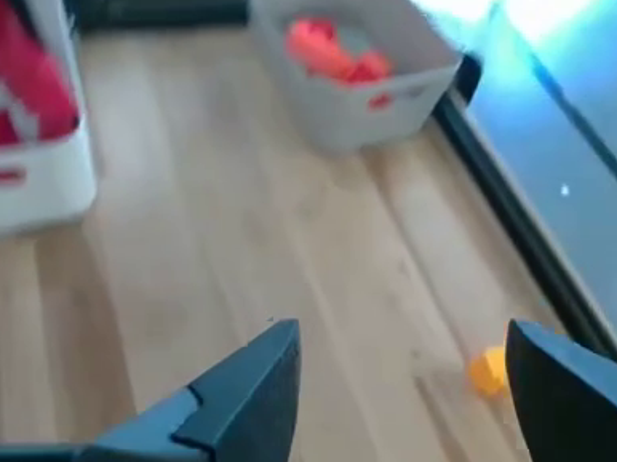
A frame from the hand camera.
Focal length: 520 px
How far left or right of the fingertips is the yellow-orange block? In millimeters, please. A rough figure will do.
right by 77
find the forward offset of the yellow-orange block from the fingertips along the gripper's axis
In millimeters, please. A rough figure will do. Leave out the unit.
211
